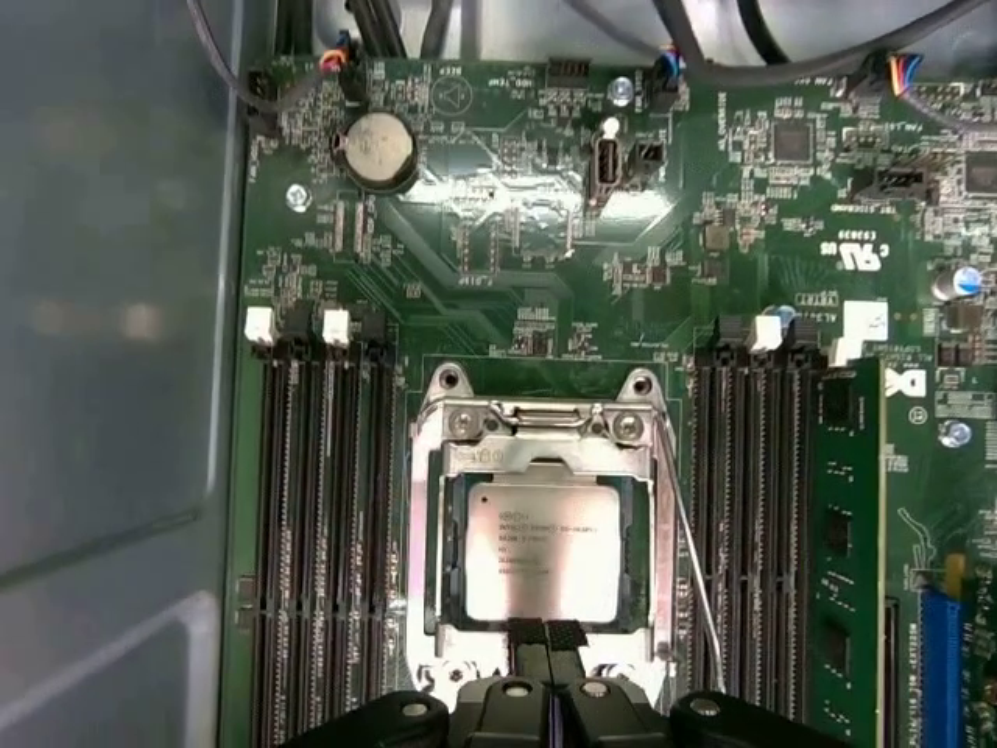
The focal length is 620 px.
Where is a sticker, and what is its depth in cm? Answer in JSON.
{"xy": [866, 318], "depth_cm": 18.1}
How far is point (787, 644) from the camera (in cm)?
17.4
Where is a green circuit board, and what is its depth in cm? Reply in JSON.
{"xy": [489, 268], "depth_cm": 18.1}
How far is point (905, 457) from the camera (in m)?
0.18
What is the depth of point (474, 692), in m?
0.11
